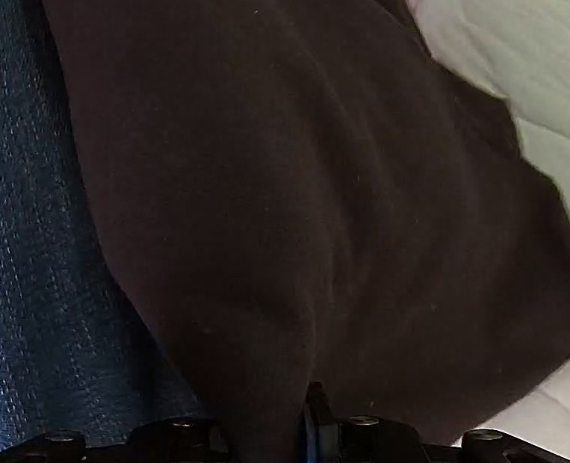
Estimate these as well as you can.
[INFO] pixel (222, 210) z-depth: 11.0 cm
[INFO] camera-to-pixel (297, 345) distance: 11.1 cm
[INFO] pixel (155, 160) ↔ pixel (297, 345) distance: 4.7 cm
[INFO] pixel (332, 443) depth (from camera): 9.6 cm
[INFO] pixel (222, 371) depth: 10.5 cm
